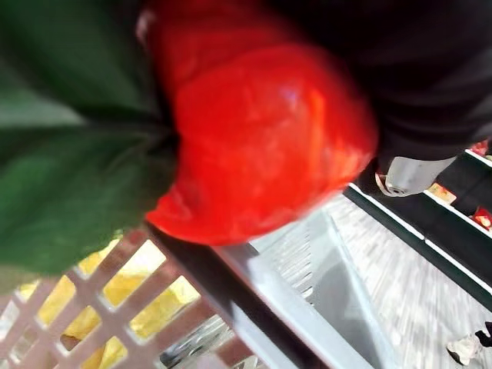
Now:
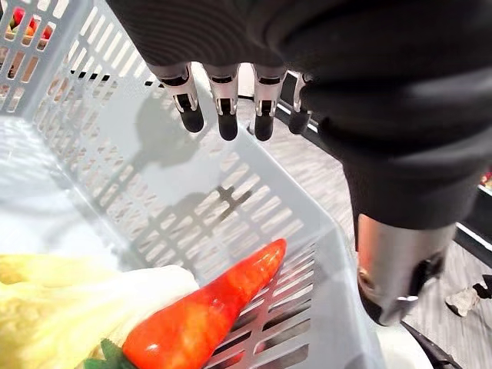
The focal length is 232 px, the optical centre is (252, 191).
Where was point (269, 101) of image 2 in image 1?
moved
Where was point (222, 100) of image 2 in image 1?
moved
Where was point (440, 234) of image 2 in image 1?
moved
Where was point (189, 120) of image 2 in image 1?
moved
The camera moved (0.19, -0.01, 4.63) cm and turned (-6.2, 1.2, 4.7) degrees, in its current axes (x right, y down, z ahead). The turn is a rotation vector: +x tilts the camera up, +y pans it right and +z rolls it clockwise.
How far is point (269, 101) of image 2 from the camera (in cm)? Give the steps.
Same point in image 1: it moved, so can't triangulate
Estimated depth: about 15.4 cm
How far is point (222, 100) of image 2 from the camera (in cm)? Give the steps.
Same point in image 1: it moved, so can't triangulate
Estimated depth: about 14.7 cm
